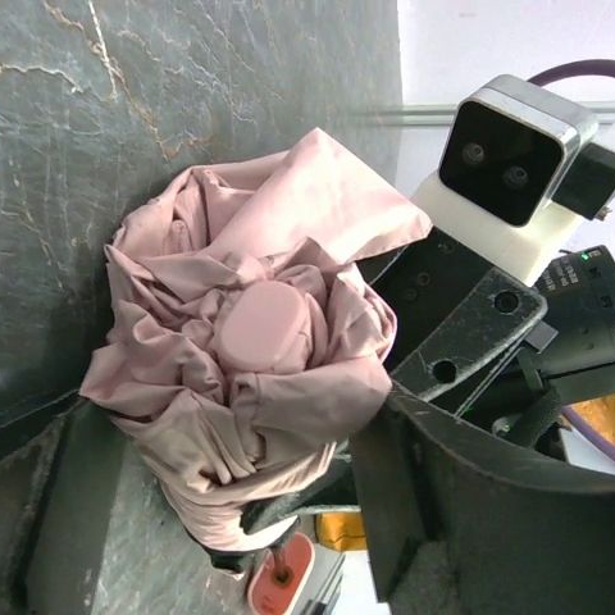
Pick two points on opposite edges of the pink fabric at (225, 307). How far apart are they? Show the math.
Physical size: about 8.2 cm
Endpoints: (121, 227), (369, 419)
Size in pixels = sqrt((369 - 121)^2 + (419 - 227)^2) = 314 px
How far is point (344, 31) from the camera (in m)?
0.361
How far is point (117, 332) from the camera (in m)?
0.128
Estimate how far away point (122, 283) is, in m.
0.130
